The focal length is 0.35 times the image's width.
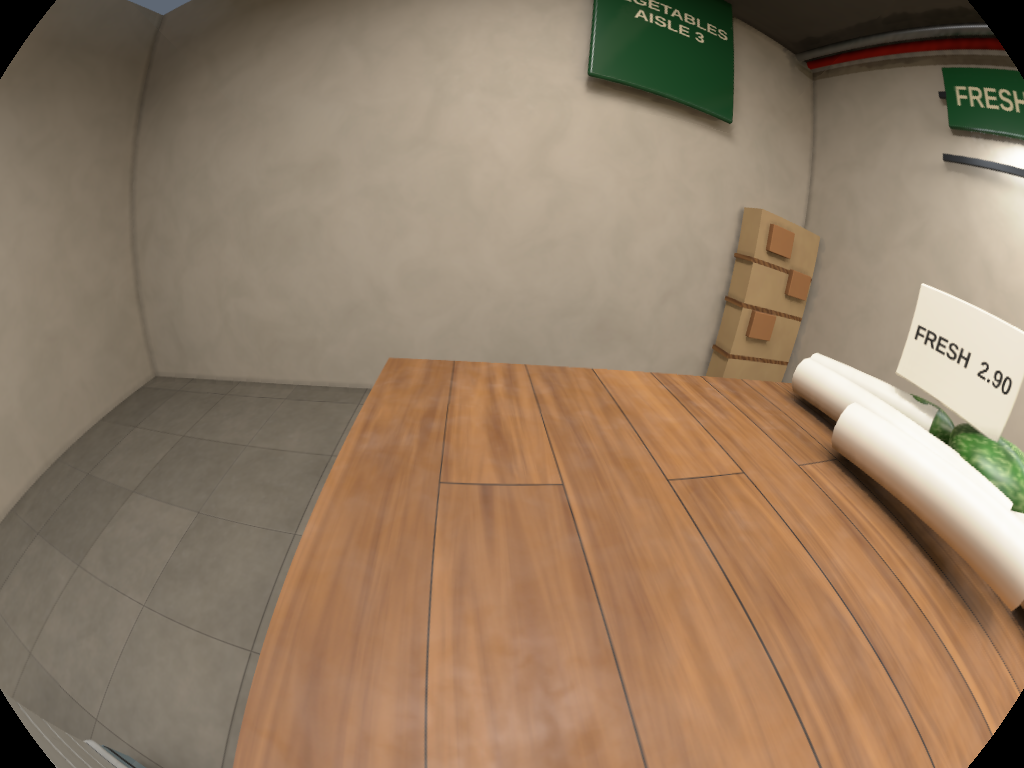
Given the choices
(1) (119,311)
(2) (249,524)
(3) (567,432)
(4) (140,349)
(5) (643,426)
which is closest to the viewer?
(3) (567,432)

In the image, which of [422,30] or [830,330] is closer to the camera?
[422,30]

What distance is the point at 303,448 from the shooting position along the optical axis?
1539 mm

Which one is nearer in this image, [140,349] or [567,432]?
[567,432]

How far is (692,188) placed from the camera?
1769mm

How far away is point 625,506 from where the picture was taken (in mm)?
371

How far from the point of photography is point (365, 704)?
158mm

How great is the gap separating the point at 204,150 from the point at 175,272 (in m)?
0.854

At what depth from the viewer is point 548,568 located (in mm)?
291

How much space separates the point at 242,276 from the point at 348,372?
3.148ft

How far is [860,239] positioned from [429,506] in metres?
2.771

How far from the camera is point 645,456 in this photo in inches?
18.16

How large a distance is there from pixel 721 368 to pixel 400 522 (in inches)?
93.62

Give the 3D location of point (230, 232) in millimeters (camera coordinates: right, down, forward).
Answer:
(-1735, -933, 1596)

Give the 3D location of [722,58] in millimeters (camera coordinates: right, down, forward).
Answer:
(1280, -1980, 1263)

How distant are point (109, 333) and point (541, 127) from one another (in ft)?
10.344

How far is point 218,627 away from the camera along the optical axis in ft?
2.162

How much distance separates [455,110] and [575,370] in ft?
5.491

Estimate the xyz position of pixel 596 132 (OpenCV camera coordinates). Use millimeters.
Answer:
(465, -1385, 1605)

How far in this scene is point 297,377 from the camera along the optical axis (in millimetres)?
2071

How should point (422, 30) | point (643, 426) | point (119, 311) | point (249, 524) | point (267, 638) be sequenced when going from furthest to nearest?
1. point (119, 311)
2. point (422, 30)
3. point (249, 524)
4. point (643, 426)
5. point (267, 638)

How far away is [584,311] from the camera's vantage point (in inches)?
81.62

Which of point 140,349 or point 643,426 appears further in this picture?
point 140,349
